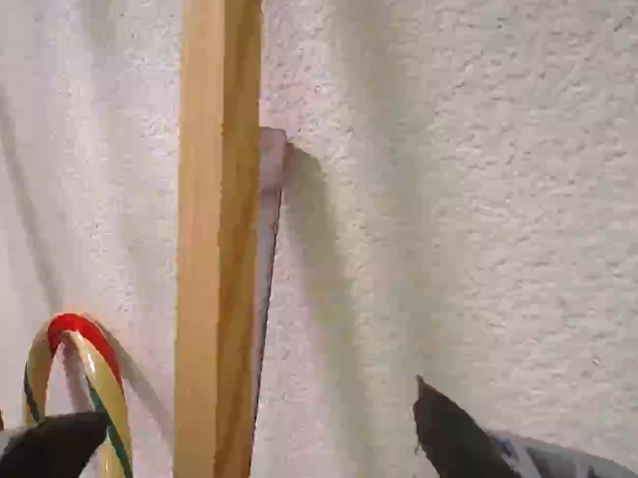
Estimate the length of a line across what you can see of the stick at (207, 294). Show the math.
True size ≈ 2.6 cm
Opposite edges: (177, 294), (253, 296)
Size in the image = sqrt((253 - 177)^2 + (296 - 294)^2) = 76 px
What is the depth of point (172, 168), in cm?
28.3
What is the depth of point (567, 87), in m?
0.141
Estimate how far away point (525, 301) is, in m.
0.168
